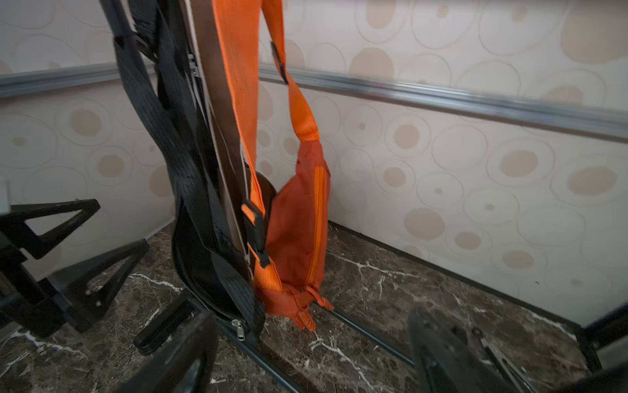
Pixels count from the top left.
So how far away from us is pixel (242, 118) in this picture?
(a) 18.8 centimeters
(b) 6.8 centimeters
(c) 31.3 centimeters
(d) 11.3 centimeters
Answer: (a)
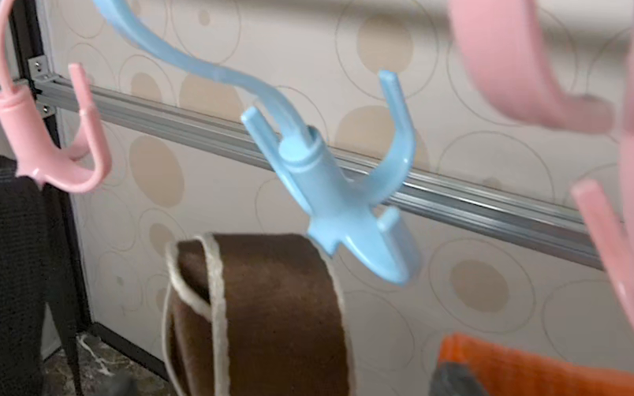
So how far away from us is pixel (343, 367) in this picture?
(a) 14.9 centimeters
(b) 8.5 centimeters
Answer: (a)
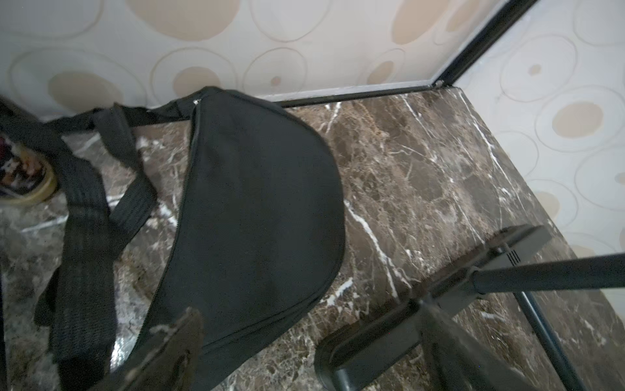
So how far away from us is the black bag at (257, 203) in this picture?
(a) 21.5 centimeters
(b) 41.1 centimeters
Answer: (a)
